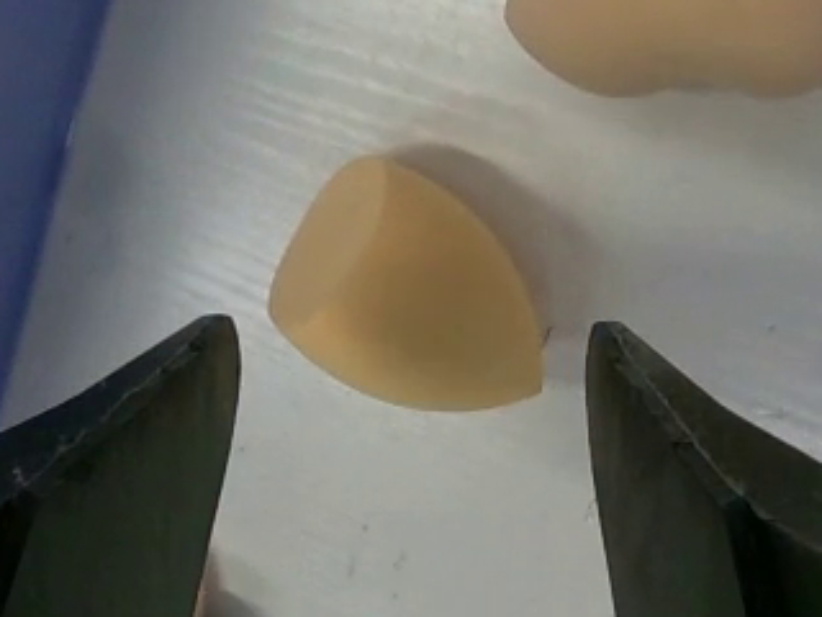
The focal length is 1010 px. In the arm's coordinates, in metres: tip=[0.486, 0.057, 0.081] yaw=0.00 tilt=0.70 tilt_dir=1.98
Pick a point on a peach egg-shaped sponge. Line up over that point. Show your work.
Peach egg-shaped sponge: at (399, 291)
Going straight down, the gripper lands at: (467, 287)
Error right in the picture ≈ -0.010 m
Error up in the picture ≈ 0.000 m
Picture right, in the arm's axes = (cos(yaw), sin(yaw)) = (cos(0.00), sin(0.00)) = (1.000, 0.000)
Picture up, in the arm's axes = (-sin(yaw), cos(yaw)) = (0.000, 1.000)
Move = error right × picture right + error up × picture up = -0.010 × (1.000, 0.000) + 0.000 × (0.000, 1.000) = (-0.010, 0.000) m
New position = tip + move = (0.486, 0.057) + (-0.010, 0.000) = (0.476, 0.057) m
Distance to move = √((-0.010)² + 0.000²) = 0.010 m
Lined up to begin with (within 0.02 m)? 0.010 < 0.02, so yes
